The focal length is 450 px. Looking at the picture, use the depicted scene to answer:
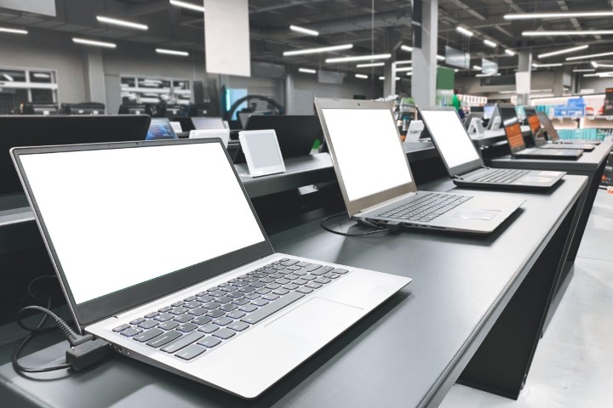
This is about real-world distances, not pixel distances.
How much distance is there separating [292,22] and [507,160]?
8.92 meters

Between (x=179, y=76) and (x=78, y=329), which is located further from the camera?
(x=179, y=76)

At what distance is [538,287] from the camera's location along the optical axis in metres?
1.65

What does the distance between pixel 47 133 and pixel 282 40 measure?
37.9ft

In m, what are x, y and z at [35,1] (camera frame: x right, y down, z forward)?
(-1.92, -1.44, 3.21)

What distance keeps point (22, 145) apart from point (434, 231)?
843 mm

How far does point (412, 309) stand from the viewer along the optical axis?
0.63 meters

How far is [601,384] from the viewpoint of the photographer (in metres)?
1.62

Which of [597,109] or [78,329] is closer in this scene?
[78,329]

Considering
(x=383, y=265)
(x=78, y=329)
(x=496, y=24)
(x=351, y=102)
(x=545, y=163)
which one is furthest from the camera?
(x=496, y=24)

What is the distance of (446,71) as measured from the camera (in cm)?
533

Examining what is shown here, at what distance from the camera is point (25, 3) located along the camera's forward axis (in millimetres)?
3092

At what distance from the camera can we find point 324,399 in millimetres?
434

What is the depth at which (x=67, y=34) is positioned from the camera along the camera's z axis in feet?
31.4

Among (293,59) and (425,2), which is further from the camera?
(293,59)

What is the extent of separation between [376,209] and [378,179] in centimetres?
10

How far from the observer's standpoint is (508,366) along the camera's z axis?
1.58m

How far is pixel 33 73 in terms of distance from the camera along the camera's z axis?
30.6 feet

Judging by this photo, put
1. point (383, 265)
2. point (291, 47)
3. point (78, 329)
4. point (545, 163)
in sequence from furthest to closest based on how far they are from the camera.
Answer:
point (291, 47) → point (545, 163) → point (383, 265) → point (78, 329)

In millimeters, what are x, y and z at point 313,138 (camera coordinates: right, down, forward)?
(25, -226, 1578)

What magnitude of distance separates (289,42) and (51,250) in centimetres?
1217

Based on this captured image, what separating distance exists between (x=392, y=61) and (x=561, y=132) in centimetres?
712

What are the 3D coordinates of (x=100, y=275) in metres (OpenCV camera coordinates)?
(-0.25, 0.09, 0.56)
